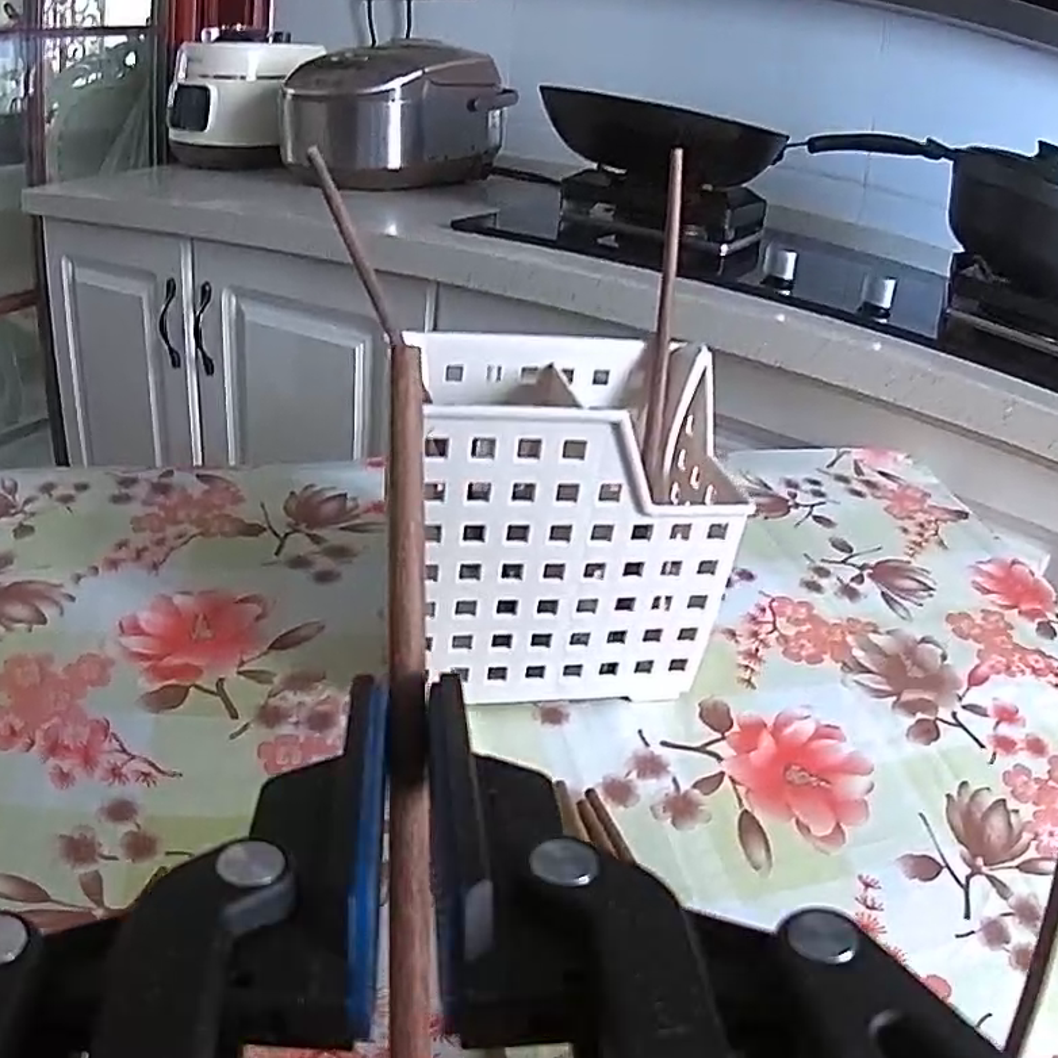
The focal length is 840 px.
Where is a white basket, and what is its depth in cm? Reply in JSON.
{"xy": [564, 587], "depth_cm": 33.3}
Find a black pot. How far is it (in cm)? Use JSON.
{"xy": [1054, 233], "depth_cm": 61.9}
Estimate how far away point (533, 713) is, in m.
0.367
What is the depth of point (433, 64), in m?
1.047
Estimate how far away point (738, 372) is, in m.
0.689
